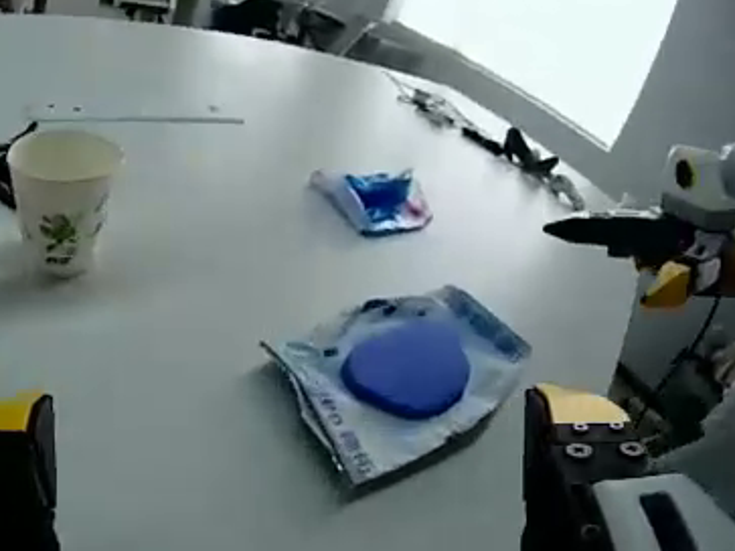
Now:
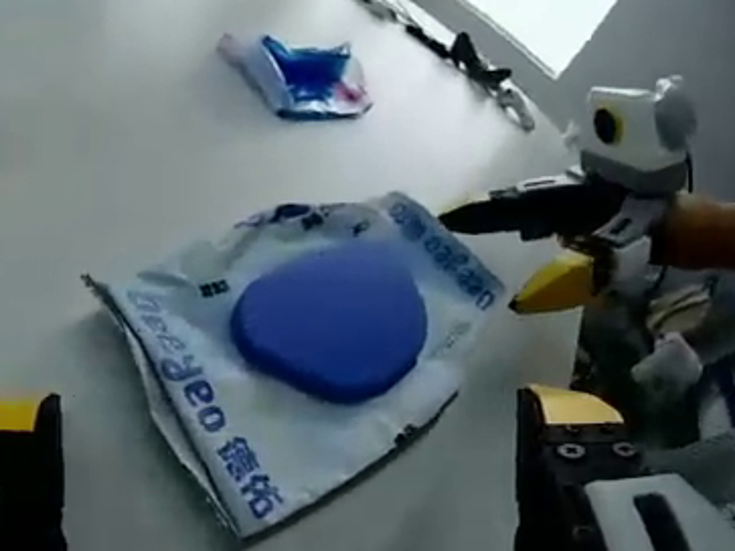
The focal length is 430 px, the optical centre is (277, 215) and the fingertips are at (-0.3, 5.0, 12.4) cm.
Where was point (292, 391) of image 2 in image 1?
[379, 410]
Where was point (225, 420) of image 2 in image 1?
[342, 421]
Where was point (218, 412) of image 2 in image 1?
[338, 417]
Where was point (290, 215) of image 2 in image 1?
[375, 306]
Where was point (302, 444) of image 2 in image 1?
[387, 438]
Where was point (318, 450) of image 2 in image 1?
[397, 442]
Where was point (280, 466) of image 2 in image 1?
[374, 448]
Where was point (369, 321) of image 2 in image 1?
[429, 370]
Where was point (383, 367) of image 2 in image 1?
[439, 398]
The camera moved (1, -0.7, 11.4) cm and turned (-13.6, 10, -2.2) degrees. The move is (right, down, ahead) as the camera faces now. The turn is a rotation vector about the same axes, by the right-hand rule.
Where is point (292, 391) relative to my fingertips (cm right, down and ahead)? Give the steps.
In image 1: (379, 410)
Lens distortion: too large to triangulate
Estimated depth ≈ 15.6 cm
Right of the camera ≈ 0.6 cm
Down from the camera ≈ 6.8 cm
From the fingertips = (right, down, depth) − fingertips = (0.6, 6.8, 15.6) − (-0.3, 5.0, 12.4) = (0.9, 1.8, 3.2) cm
Is that point where the fingertips would close? no
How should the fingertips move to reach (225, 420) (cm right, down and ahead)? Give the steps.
In image 1: (342, 421)
Lens distortion: too large to triangulate
Estimated depth ≈ 13.1 cm
Right of the camera ≈ -1.7 cm
Down from the camera ≈ 6.8 cm
From the fingertips = (right, down, depth) − fingertips = (-1.7, 6.8, 13.1) − (-0.3, 5.0, 12.4) = (-1.4, 1.8, 0.7) cm
Is that point where the fingertips would close? maybe
